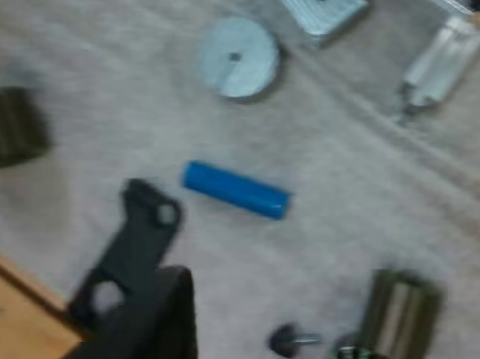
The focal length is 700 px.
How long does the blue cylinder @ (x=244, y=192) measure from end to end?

approximately 6.6 centimeters

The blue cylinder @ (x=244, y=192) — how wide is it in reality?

approximately 1.8 centimeters

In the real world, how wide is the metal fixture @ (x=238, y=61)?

approximately 4.8 centimeters

